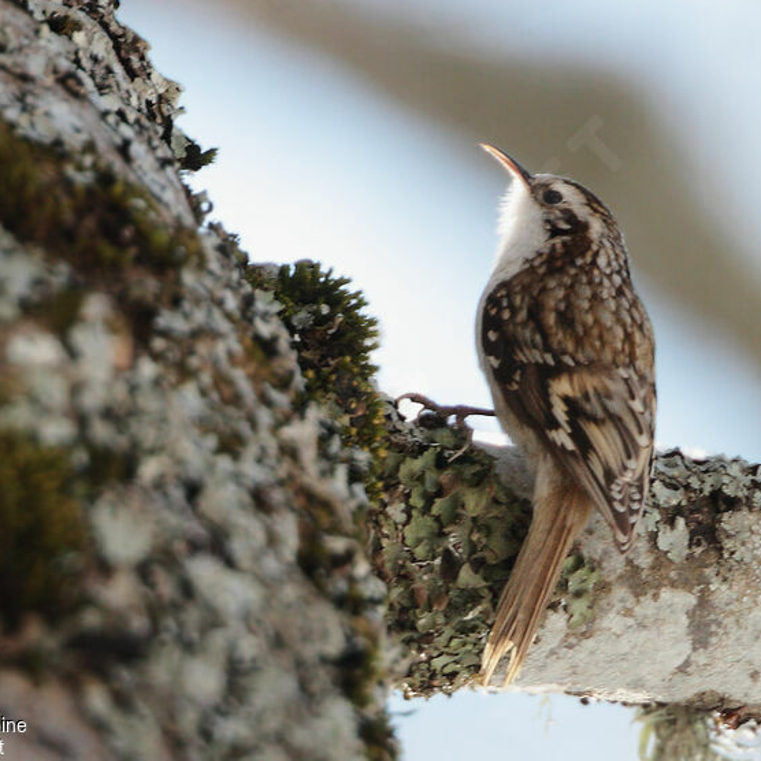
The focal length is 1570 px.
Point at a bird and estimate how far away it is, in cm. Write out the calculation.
Location: (563, 381)
Endpoints: (505, 685), (567, 179)
Size in the image = sqrt((567 - 505)**2 + (685 - 179)**2) = 510 px
Actual size ~ 11.3 cm
Depth = focal length * actual size / size in the image = 1570 * 11.3 / 510 = 34.8 cm
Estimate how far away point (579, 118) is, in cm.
46.9
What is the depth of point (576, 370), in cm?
34.7
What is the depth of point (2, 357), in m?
0.197
